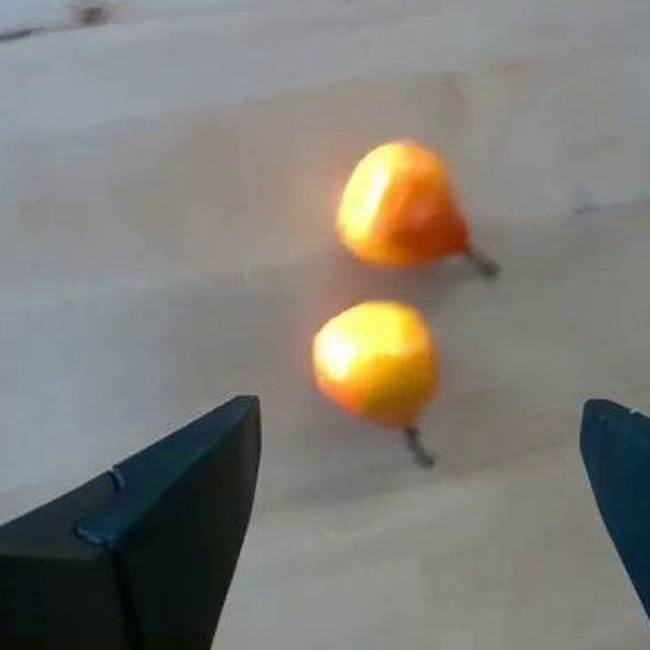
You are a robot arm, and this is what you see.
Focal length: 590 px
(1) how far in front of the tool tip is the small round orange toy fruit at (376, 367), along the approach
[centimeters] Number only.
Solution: 3.1
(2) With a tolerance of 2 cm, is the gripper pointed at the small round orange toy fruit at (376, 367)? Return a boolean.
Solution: true
